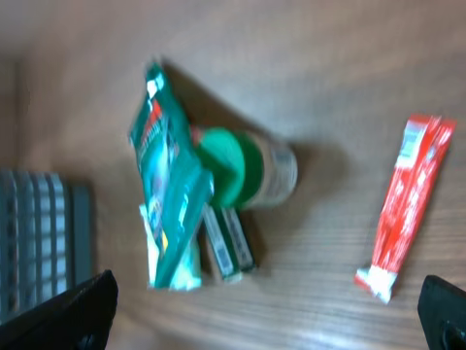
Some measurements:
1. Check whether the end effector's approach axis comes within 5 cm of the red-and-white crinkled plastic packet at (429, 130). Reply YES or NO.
NO
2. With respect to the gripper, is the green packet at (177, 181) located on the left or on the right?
left
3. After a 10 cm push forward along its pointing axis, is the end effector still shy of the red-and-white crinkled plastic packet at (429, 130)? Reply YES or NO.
YES
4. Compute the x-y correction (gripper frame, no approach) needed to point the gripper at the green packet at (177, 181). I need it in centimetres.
left: 7.8, then down: 4.5
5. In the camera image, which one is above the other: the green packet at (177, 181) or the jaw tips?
the green packet at (177, 181)
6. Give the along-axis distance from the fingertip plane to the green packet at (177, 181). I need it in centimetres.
16.8
